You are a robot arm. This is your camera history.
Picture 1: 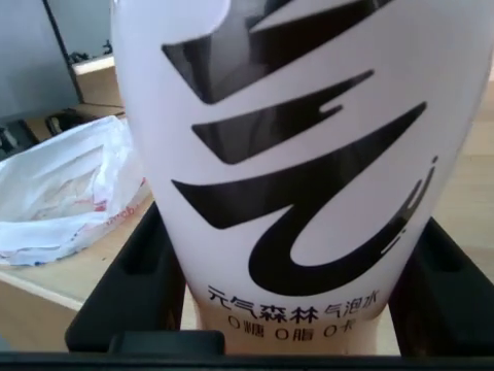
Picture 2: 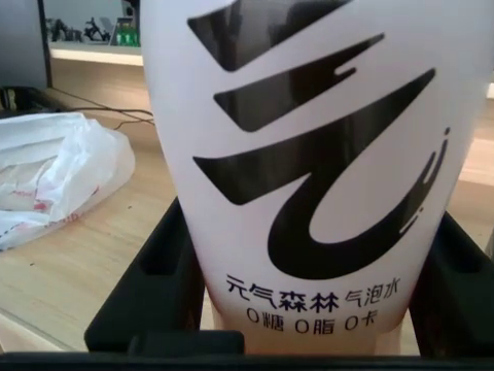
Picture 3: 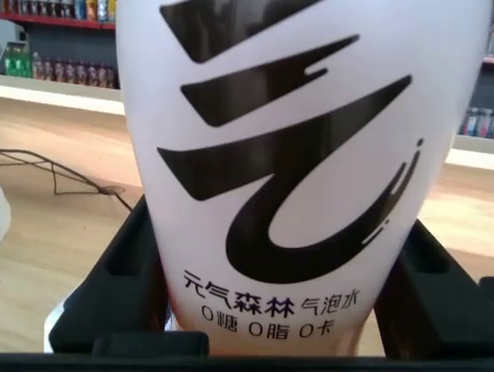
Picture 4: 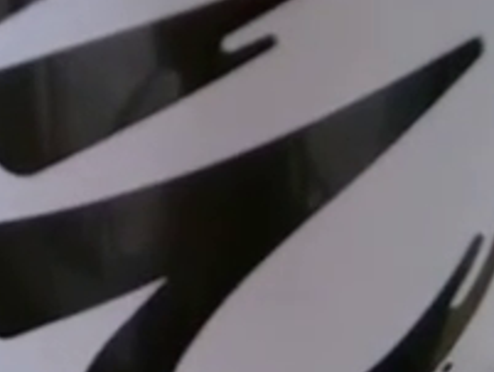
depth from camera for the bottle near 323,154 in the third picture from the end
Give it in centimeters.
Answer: about 5.5 cm
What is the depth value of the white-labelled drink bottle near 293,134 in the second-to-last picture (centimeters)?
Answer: about 5.4 cm
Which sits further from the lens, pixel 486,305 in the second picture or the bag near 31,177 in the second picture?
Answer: the bag near 31,177 in the second picture
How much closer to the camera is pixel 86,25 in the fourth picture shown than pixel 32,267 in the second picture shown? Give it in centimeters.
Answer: 33.8 cm
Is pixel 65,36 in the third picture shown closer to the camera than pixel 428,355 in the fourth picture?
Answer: no
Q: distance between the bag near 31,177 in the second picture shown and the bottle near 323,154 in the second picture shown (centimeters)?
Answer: about 64.5 cm
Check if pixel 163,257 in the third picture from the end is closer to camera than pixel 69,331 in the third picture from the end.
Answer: yes
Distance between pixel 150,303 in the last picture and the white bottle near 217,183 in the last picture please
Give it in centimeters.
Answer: about 1.1 cm
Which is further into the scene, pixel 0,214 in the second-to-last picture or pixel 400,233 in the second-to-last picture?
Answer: pixel 0,214 in the second-to-last picture
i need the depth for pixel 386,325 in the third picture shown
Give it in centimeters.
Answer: about 8.9 cm
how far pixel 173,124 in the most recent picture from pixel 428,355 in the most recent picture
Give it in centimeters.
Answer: about 3.0 cm
